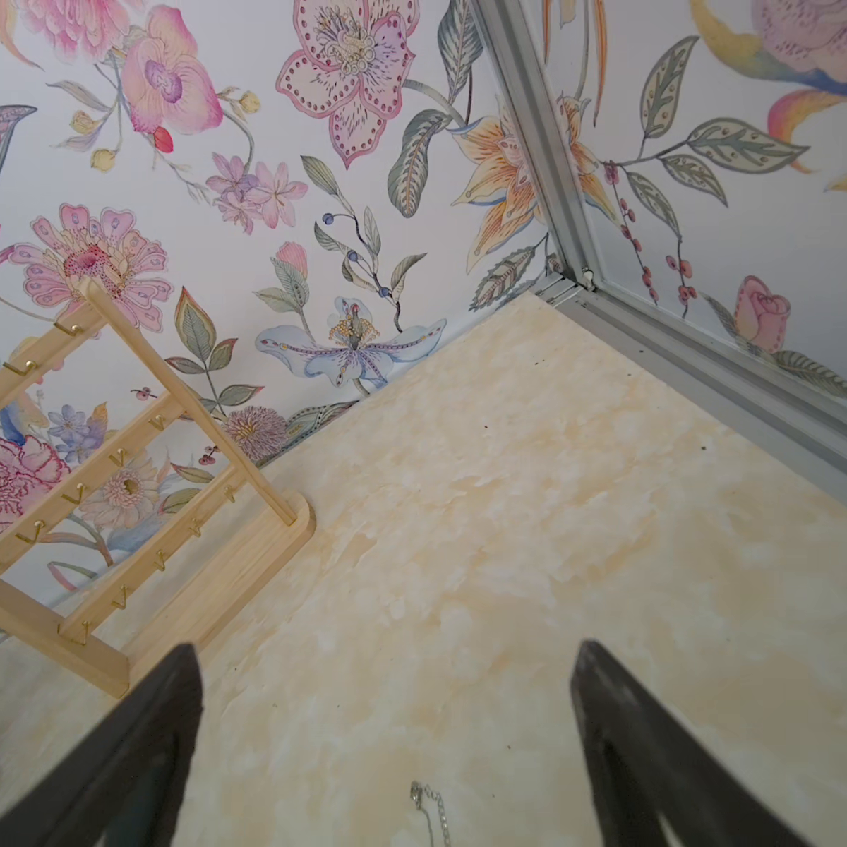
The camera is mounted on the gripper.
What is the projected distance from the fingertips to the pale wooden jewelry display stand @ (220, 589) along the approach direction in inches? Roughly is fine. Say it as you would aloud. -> eleven inches
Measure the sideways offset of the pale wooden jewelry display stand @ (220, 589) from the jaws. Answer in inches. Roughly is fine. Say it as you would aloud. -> seven inches left
